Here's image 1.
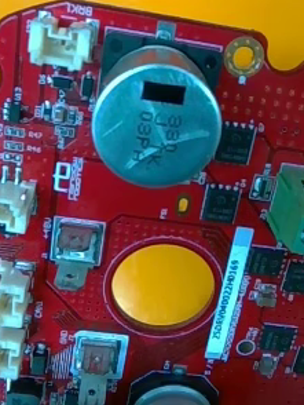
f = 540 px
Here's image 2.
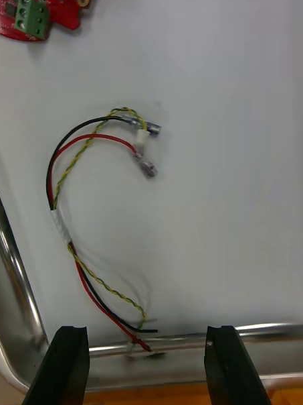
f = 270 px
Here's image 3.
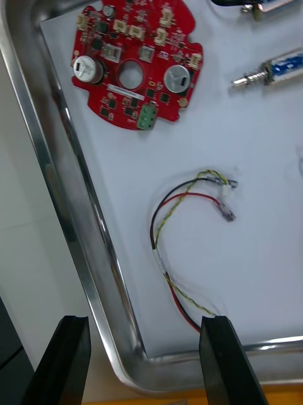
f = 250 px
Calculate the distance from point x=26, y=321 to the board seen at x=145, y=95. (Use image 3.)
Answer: about 0.253 meters
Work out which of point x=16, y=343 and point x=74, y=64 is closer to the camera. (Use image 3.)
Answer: point x=74, y=64
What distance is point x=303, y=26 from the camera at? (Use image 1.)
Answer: about 0.163 meters
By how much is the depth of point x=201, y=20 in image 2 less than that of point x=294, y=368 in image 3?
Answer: 0.063 meters
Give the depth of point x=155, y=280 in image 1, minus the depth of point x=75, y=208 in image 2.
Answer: 0.035 meters
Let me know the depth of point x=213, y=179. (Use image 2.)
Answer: about 0.159 meters
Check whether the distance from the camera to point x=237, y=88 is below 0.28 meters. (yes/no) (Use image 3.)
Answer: yes
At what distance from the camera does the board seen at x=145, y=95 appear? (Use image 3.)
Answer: about 0.178 meters
